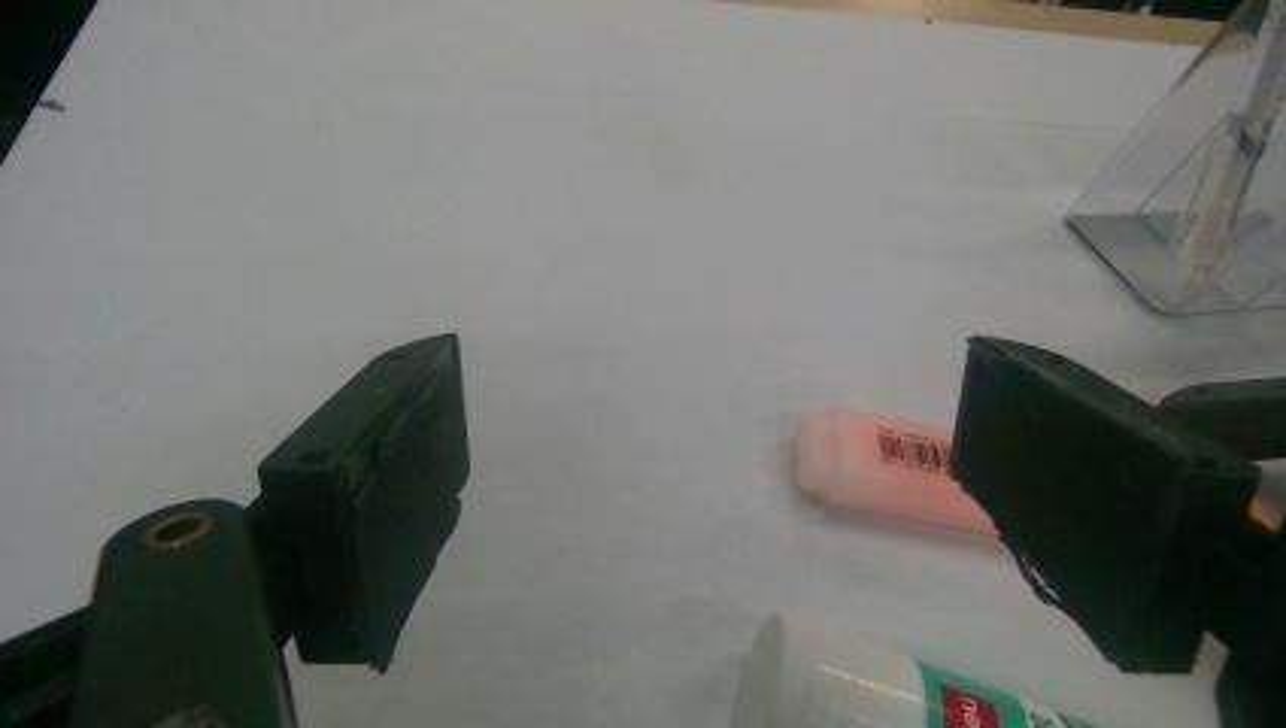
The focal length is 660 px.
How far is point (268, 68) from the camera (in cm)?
23.9
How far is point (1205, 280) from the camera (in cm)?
23.3
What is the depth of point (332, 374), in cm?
16.4
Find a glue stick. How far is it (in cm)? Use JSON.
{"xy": [881, 693], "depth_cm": 11.3}
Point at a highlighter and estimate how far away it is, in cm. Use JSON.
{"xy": [890, 471], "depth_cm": 15.8}
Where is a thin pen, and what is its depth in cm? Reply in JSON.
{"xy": [1238, 138], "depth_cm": 21.6}
